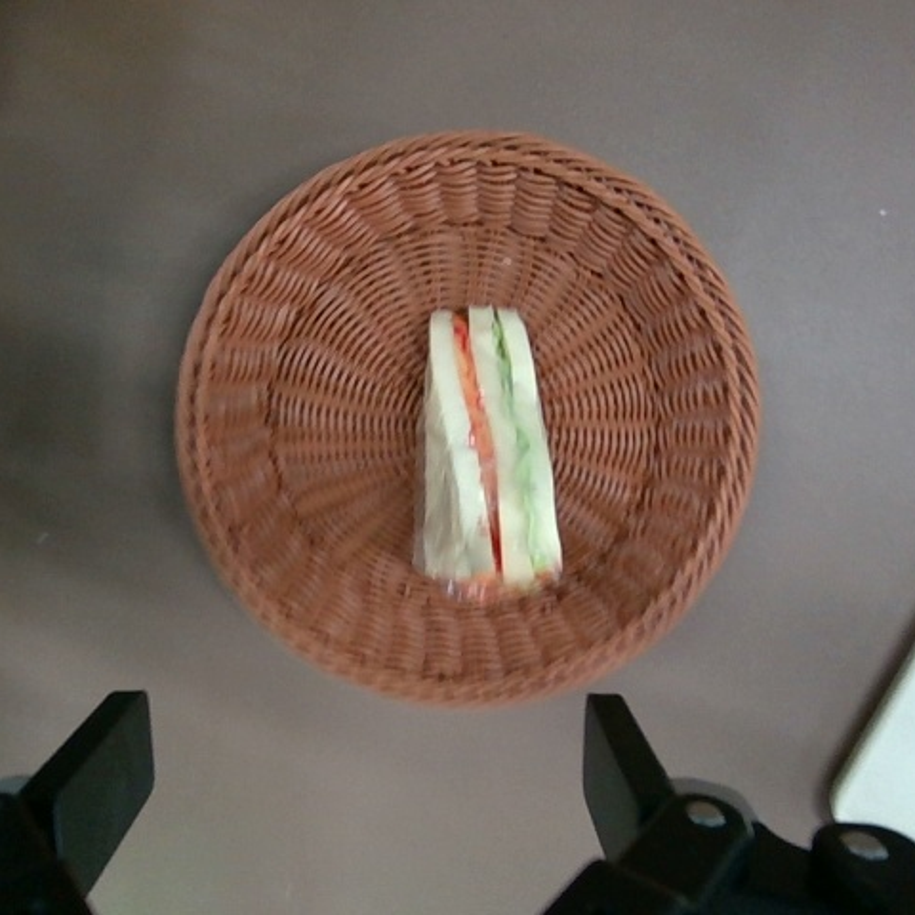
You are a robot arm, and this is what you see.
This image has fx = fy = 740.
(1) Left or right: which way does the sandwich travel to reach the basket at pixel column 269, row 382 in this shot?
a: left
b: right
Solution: a
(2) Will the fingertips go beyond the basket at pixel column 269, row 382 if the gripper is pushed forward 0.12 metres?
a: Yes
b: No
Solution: b
